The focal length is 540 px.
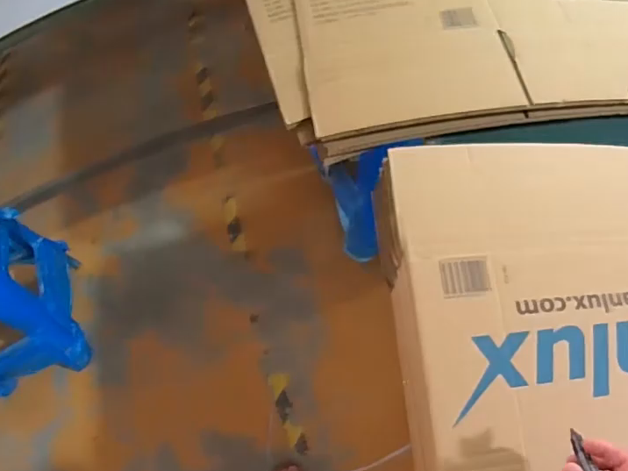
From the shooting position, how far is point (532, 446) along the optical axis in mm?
473

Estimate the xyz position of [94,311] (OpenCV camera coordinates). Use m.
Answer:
(-0.679, 0.197, 1.550)

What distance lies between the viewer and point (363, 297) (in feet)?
4.517

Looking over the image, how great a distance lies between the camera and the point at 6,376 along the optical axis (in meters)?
1.286

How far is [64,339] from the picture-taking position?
1337 mm

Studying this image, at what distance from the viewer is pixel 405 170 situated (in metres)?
0.638

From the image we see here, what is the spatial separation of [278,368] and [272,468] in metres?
0.272

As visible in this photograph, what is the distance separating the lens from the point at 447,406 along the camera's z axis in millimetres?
502

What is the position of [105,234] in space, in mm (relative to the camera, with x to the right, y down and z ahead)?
(-675, -33, 1664)

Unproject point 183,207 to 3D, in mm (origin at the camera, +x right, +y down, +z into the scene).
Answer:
(-412, -100, 1681)

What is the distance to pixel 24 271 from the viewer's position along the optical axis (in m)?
1.527

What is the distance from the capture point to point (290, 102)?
2.400 ft

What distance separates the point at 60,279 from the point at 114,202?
0.394 metres

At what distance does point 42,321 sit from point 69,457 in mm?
374

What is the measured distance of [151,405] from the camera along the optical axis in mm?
1376

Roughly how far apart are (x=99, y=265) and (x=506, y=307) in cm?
139.4
